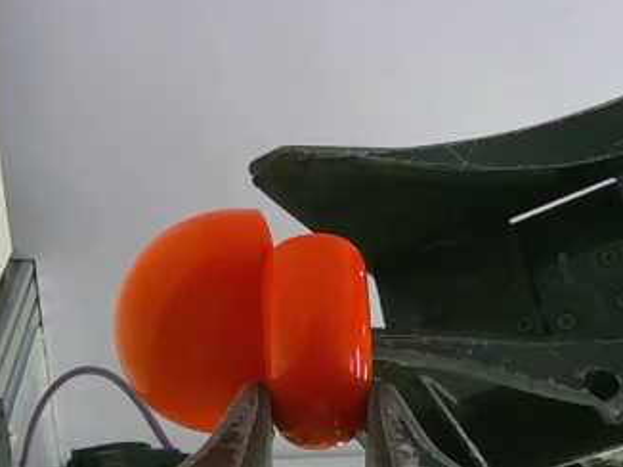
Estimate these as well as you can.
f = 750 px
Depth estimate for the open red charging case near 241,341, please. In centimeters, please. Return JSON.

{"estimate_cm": 14.1}

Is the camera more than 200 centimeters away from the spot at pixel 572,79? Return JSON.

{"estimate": false}

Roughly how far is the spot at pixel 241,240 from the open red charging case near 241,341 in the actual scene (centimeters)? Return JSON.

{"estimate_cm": 2.0}

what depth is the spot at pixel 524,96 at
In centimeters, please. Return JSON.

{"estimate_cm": 78.3}

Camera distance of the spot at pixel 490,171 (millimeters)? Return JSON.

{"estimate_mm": 218}

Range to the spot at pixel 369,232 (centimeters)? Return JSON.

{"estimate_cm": 23.3}

